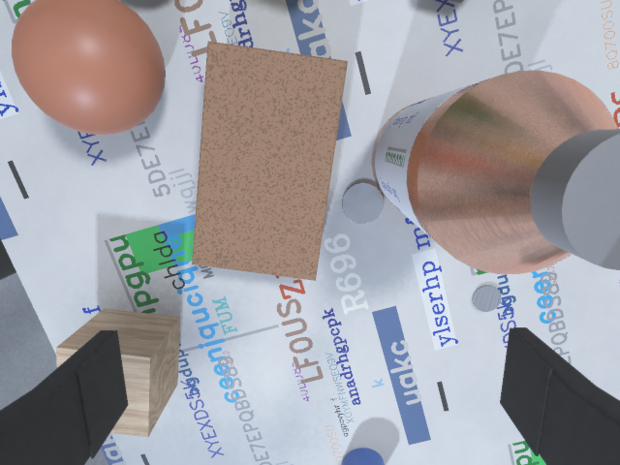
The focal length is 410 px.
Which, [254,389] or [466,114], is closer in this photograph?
[466,114]

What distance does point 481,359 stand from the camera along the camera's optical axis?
0.899 feet

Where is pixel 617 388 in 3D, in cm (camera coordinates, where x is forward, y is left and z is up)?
(27.8, -21.0, -10.7)

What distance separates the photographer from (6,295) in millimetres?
1287

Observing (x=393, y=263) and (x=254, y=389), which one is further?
(x=254, y=389)

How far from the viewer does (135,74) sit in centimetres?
18.7

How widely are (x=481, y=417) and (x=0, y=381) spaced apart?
63.64 inches

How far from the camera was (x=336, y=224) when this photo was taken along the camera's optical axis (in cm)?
25.4

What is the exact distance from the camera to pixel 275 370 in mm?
278

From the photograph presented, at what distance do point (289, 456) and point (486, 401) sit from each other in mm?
145

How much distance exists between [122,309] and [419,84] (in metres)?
0.234

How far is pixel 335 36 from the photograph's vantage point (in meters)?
0.229

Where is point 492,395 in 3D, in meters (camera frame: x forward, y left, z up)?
(0.280, -0.126, -0.112)

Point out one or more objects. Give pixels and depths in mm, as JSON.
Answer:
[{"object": "bottle", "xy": [498, 173], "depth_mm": 109}, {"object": "coin", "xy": [362, 202], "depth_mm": 249}, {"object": "ball", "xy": [88, 64], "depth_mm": 174}, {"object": "box", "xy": [265, 159], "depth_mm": 206}, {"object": "cube", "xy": [140, 362], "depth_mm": 221}]

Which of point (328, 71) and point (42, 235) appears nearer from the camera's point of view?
point (328, 71)

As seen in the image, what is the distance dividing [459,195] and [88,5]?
17.4 cm

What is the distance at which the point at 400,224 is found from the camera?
253mm

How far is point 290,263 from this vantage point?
219mm
